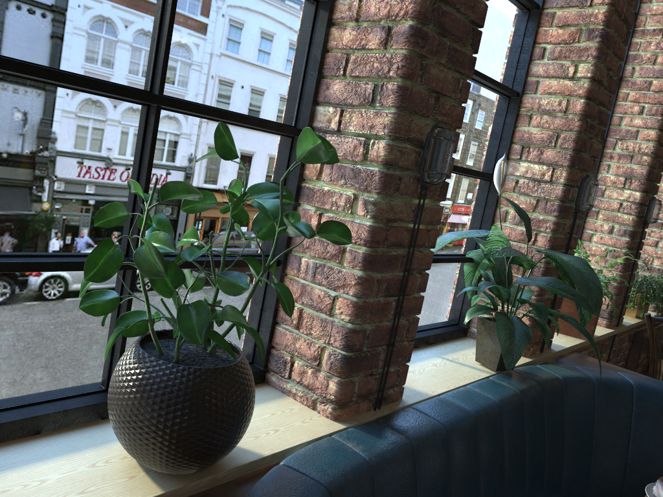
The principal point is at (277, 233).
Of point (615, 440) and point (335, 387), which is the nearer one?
point (335, 387)

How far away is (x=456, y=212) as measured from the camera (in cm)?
221

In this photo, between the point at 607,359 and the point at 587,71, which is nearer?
the point at 587,71

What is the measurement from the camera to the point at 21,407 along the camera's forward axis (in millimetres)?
1116

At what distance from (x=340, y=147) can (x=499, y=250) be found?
64 centimetres

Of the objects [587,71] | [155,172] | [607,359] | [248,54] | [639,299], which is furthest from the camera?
[639,299]

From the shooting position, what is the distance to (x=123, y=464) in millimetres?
1056

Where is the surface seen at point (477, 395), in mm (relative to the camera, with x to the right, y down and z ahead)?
(611, 493, 1737)

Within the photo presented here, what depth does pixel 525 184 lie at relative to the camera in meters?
2.28

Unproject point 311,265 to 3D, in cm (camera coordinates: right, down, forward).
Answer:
(9, 8, 145)

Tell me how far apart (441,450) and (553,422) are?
800 millimetres

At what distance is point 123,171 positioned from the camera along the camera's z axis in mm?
1159

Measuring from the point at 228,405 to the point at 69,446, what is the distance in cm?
33

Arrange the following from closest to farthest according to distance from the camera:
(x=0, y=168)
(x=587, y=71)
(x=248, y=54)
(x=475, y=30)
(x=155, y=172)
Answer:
(x=0, y=168), (x=155, y=172), (x=248, y=54), (x=475, y=30), (x=587, y=71)

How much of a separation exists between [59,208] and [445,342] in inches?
66.3

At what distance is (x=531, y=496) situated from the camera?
1871 millimetres

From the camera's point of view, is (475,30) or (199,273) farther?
(475,30)

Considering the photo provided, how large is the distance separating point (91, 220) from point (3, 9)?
403 mm

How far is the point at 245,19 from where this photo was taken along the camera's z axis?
50.8 inches

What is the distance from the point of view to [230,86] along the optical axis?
1302 mm

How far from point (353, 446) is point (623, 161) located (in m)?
2.66

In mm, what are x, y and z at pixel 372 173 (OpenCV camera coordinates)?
(221, -140, 1328)

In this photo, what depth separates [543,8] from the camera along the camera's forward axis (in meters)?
2.25
